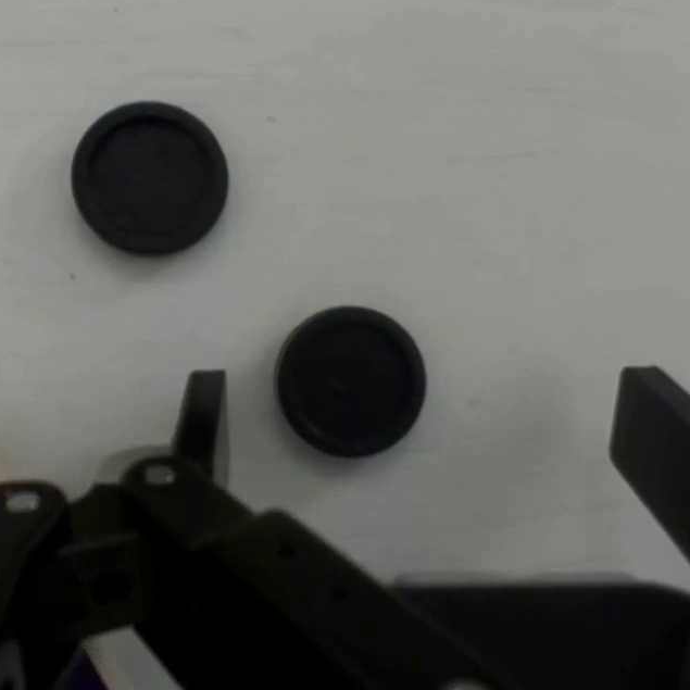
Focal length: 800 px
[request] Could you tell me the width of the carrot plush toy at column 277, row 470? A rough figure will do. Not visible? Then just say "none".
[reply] none
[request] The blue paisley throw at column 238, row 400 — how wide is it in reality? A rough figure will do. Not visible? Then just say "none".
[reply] none
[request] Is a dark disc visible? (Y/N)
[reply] Y
